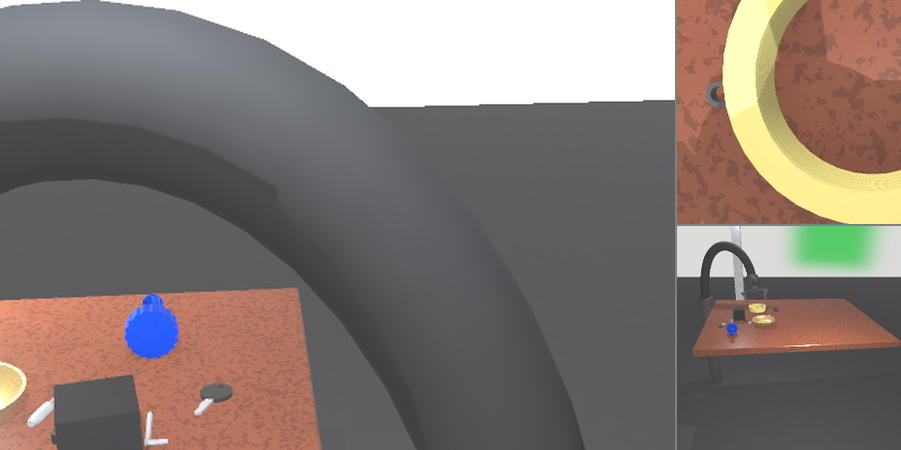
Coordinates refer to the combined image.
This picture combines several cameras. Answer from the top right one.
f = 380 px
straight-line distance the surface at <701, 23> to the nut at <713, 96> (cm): 2.9
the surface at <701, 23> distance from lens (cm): 15.7
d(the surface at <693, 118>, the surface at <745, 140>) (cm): 3.9
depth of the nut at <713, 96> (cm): 15.6
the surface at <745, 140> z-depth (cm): 13.3
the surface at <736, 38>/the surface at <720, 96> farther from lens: surface at <720, 96>
